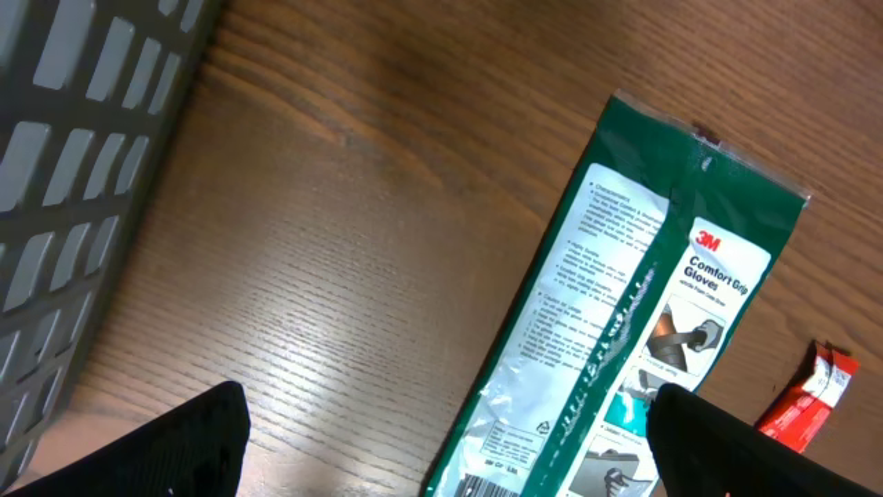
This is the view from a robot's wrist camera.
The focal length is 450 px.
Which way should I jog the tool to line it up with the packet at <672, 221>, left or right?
Right, that's it.
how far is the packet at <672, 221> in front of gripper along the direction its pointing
Around 166 millimetres forward.
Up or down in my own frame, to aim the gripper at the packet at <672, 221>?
Move the gripper down.
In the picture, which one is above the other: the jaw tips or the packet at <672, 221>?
The packet at <672, 221> appears above the jaw tips in the picture.
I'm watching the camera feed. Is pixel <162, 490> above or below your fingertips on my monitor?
Pixel <162, 490> appears below the fingertips in the 2D image.
